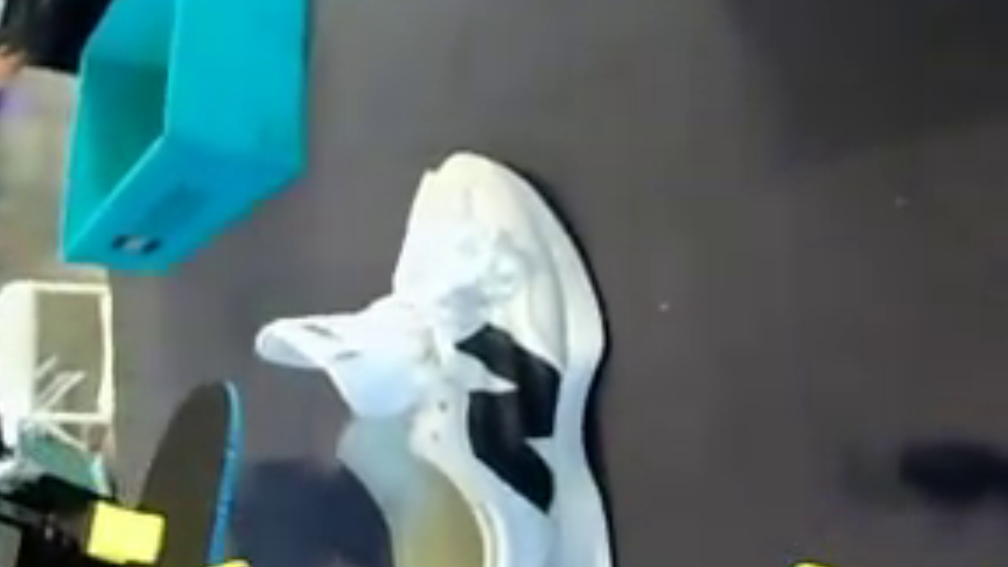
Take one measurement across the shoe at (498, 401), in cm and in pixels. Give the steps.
Actual size ≈ 14.6 cm
Edges: (348, 466), (599, 359)
Size in pixels = √((599 - 348)² + (466 - 359)²) = 273 px
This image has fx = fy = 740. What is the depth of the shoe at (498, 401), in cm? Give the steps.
Distance from the camera = focal length · actual size / size in pixels = 740 · 14.6 / 273 = 39.6 cm
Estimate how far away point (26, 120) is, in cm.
549.9
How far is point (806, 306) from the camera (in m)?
0.331
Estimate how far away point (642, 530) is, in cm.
38.2
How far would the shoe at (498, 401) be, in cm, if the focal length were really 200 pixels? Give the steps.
Distance from the camera = focal length · actual size / size in pixels = 200 · 14.6 / 273 = 10.7 cm
